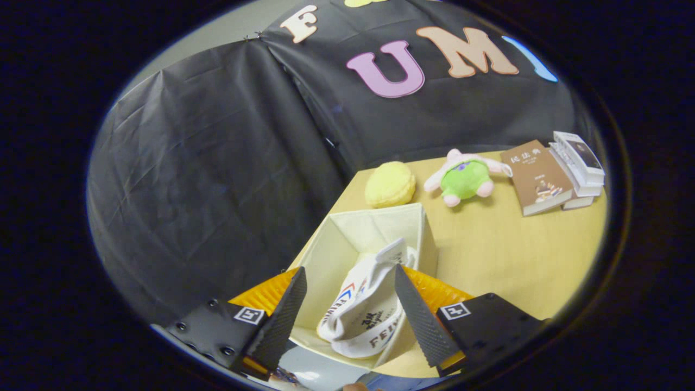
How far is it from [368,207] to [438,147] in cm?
51.1

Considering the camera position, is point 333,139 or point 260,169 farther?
point 333,139

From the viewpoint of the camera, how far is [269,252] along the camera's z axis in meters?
0.691

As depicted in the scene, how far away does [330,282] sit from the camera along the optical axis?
0.986 feet

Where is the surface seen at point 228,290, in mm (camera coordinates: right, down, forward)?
(-506, 415, 514)

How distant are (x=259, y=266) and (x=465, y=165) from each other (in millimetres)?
840

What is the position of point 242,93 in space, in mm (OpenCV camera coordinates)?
(-554, -638, 607)

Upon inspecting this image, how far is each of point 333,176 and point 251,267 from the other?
2.150 ft

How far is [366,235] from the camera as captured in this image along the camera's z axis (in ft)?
1.092

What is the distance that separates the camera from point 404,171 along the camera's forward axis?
50.6 centimetres

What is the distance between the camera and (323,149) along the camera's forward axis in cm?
88.7

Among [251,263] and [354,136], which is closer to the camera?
[251,263]

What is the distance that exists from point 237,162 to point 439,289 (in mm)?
801

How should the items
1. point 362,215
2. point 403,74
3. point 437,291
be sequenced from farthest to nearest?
point 403,74, point 362,215, point 437,291

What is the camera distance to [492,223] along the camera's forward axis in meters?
0.318

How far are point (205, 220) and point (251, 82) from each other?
0.828 metres

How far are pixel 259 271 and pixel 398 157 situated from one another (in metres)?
0.925

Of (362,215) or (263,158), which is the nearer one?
(362,215)

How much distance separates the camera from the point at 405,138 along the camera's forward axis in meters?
0.798

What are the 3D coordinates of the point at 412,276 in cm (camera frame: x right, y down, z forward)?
(4.6, 6.5, 12.0)

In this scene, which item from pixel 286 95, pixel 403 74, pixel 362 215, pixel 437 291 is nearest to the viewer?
pixel 437 291

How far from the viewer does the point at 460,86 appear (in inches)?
18.05

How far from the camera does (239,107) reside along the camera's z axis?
611mm
